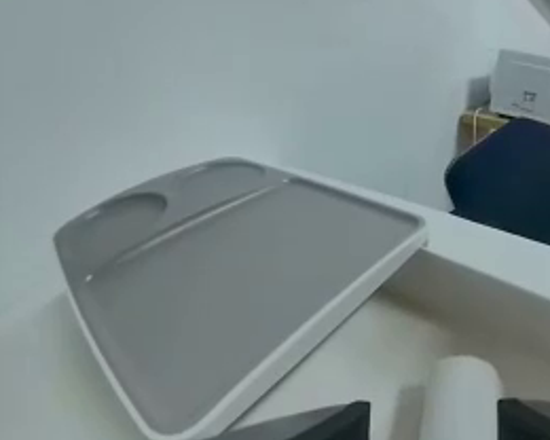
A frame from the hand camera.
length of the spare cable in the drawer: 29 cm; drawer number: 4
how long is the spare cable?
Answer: the spare cable is 29 cm long.
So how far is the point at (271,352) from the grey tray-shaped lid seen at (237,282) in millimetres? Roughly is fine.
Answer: 55
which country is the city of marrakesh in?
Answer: morocco
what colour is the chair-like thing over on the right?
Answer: dark navy blue
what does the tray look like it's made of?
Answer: it looks like it's made of smooth plastic.
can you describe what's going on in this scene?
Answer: a grey tray with a pale rim and two rounded recesses is propped at an angle on a white surface, next to a plain pale wall. a white rounded object sits near the dark gripper fingers at the bottom. on the right there's a dark blue shape and a pale box in the background.
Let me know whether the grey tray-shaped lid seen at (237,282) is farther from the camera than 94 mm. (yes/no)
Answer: yes
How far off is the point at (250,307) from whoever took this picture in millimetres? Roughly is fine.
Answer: 163
